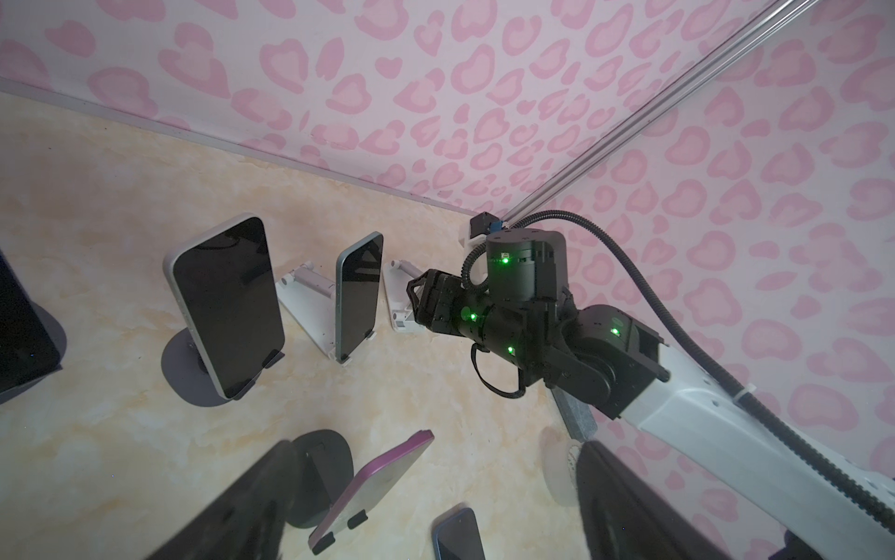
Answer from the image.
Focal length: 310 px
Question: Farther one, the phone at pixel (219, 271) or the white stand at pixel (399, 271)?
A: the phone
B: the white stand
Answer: B

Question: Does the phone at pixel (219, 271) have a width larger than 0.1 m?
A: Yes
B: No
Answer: B

